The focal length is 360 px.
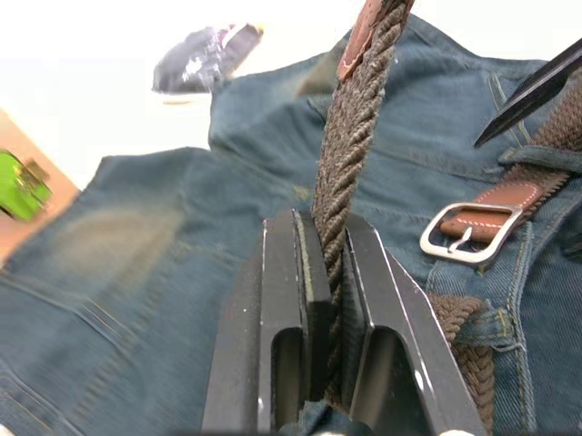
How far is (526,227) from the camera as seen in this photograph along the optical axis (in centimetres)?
19.0

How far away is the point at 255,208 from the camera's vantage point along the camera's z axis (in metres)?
0.298

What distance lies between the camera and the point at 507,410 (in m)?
0.144

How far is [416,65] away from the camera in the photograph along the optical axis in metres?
0.348

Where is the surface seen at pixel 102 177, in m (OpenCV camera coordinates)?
(-0.223, -0.046, 0.424)

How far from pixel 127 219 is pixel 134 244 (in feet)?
0.155

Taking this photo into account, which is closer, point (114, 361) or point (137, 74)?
point (114, 361)

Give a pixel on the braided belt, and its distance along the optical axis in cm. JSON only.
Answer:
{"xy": [350, 135], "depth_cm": 7.7}

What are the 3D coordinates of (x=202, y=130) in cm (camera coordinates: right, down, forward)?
(-11.1, -10.8, 45.3)

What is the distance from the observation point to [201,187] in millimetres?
330

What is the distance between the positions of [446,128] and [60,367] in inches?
13.57

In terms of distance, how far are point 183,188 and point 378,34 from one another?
0.291 m

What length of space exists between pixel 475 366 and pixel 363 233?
0.371 feet

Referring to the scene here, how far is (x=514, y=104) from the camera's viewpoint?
20.4 centimetres

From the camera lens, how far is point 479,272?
182mm

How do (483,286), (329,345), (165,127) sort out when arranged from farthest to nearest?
(165,127)
(483,286)
(329,345)

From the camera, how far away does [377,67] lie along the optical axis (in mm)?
77

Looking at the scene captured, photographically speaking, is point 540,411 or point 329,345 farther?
point 540,411
